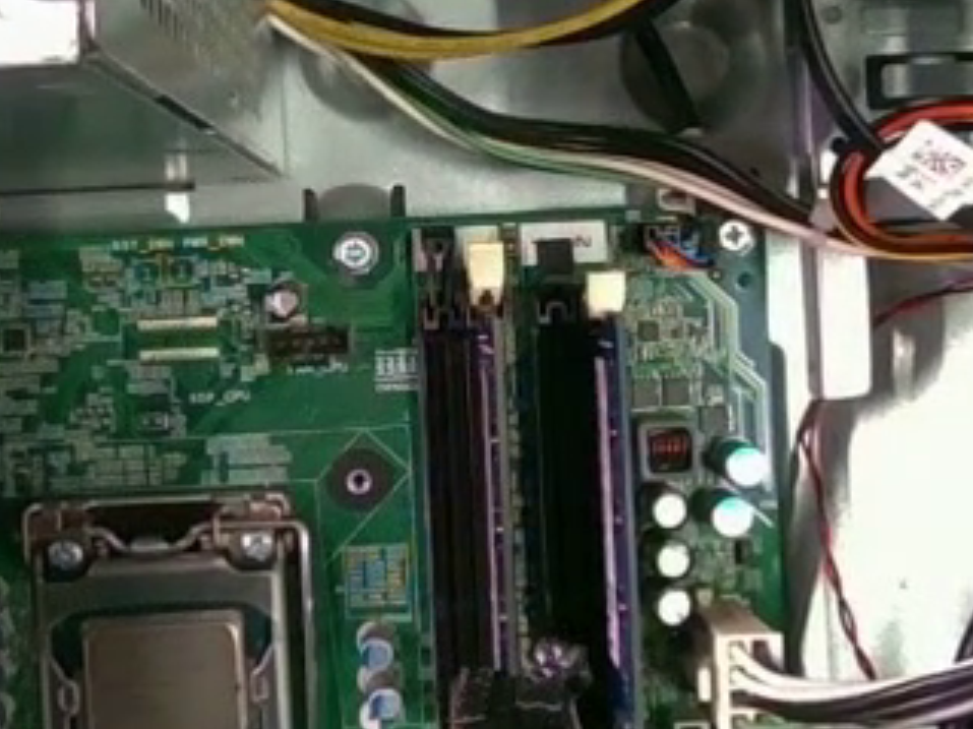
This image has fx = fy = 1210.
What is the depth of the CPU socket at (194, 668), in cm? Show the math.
True size: about 4.9 cm
Opposite edges: (46, 680), (308, 659)
Size in pixels = sqrt((308 - 46)^2 + (680 - 659)^2) = 263 px
Depth = focal length * true size / size in pixels = 1210 * 4.9 / 263 = 22.5 cm
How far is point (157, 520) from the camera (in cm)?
22.7
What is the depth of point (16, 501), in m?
0.229
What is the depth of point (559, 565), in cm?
22.3
